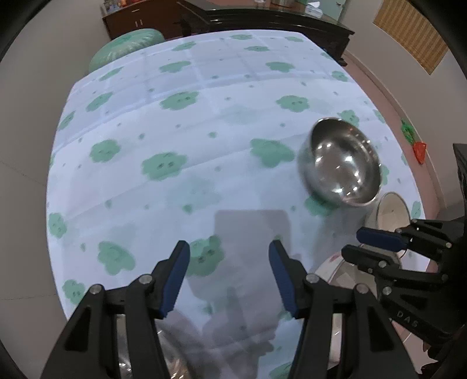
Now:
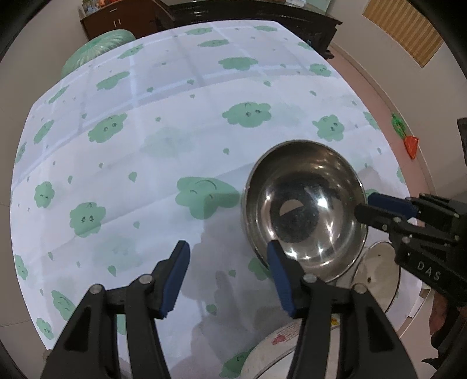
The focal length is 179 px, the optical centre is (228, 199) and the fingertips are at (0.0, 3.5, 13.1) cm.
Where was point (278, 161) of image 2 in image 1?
[322, 130]
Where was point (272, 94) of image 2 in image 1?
[308, 91]
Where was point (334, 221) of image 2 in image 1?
[359, 172]
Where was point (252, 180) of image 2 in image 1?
[312, 139]
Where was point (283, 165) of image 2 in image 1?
[325, 133]
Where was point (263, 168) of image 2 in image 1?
[316, 130]
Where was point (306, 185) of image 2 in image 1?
[339, 147]
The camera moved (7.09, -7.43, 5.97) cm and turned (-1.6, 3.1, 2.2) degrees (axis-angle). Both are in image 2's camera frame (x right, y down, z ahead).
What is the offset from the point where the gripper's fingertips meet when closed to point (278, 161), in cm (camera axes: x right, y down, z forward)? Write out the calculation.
In image 1: (322, 130)
Lens distortion: too large to triangulate
Estimated depth ≈ 15.3 cm
Right of the camera ≈ 4.4 cm
Down from the camera ≈ -3.4 cm
Offset = (right, down, depth) − fingertips = (4.4, -3.4, 15.3) − (0.0, 3.5, 13.1) = (4.4, -6.9, 2.2) cm
Would the fingertips close on that exact spot? no
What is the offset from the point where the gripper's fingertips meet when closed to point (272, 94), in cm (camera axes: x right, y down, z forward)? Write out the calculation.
In image 1: (308, 91)
Lens distortion: too large to triangulate
Estimated depth ≈ 23.2 cm
Right of the camera ≈ 6.7 cm
Down from the camera ≈ -16.1 cm
Offset = (right, down, depth) − fingertips = (6.7, -16.1, 23.2) − (0.0, 3.5, 13.1) = (6.7, -19.6, 10.1) cm
Would the fingertips close on that exact spot? no
